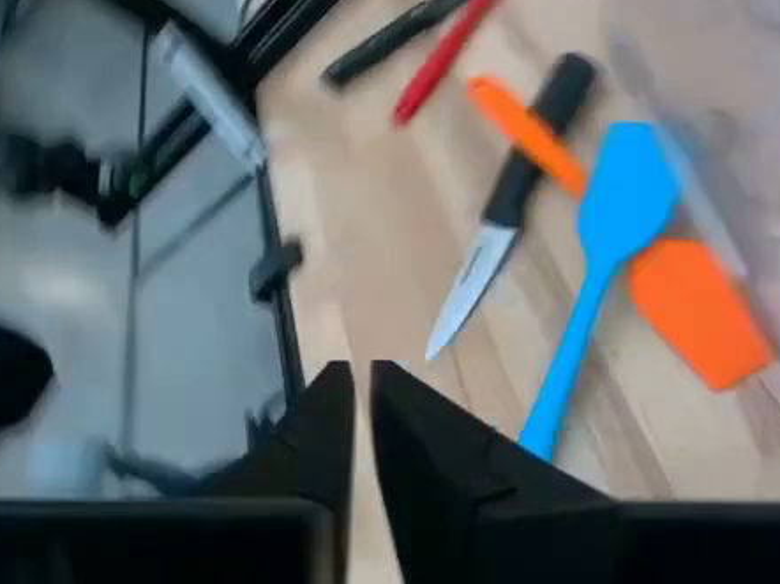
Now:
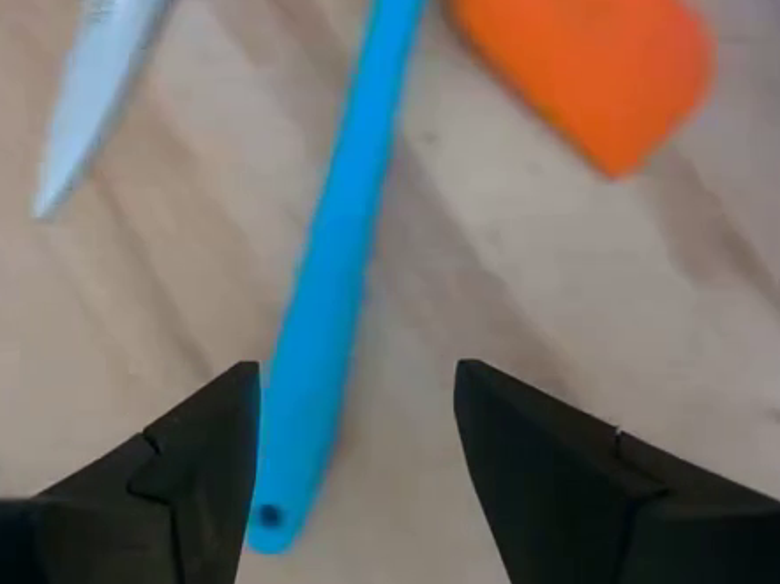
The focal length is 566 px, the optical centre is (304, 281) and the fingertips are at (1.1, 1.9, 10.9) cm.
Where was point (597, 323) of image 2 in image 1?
[697, 468]
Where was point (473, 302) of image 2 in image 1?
[628, 443]
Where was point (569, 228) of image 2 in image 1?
[687, 413]
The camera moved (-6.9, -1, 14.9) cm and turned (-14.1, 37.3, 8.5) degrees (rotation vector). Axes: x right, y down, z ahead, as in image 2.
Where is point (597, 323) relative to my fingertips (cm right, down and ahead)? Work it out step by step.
Match in image 1: (697, 468)
Lens distortion: small
With the camera's turn undone = (697, 468) rotated by (14.1, -37.3, -8.5) degrees = (282, 276)
Parallax in x = 282 - 597 = -315 px
Pixels from centre = 282 - 304 = -22 px
Depth = (focal length * move right - pixels from centre * move ahead) / parallax = (566 * (-6.9) - (-22) * 14.9) / (-315) = (-3905.4 - (-327.8)) / (-315) = -3577.6 / (-315) = 11.4 cm
Right of the camera = (x - centre x) * depth / focal length = (597 - 304) * 11.4 / 566 = 5.9 cm
Down from the camera = (y - centre y) * depth / focal length = (323 - 281) * 11.4 / 566 = 0.8 cm
From the fingertips = (right, down, depth) - fingertips = (5.9, 0.8, 11.4) - (1.1, 1.9, 10.9) = (4.8, -1.1, 0.5) cm
Between the fingers? maybe
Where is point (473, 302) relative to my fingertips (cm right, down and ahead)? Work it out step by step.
Match in image 1: (628, 443)
Lens distortion: small
With the camera's turn undone = (628, 443) rotated by (14.1, -37.3, -8.5) degrees = (233, 268)
Parallax in x = 233 - 473 = -240 px
Pixels from centre = 233 - 304 = -71 px
Depth = (focal length * move right - pixels from centre * move ahead) / parallax = (566 * (-6.9) - (-71) * 14.9) / (-240) = (-3905.4 - (-1057.9)) / (-240) = -2847.5 / (-240) = 11.9 cm
Right of the camera = (x - centre x) * depth / focal length = (473 - 304) * 11.9 / 566 = 3.6 cm
Down from the camera = (y - centre y) * depth / focal length = (302 - 281) * 11.9 / 566 = 0.4 cm
From the fingertips = (right, down, depth) - fingertips = (3.6, 0.4, 11.9) - (1.1, 1.9, 10.9) = (2.5, -1.5, 1.0) cm
Between the fingers? maybe
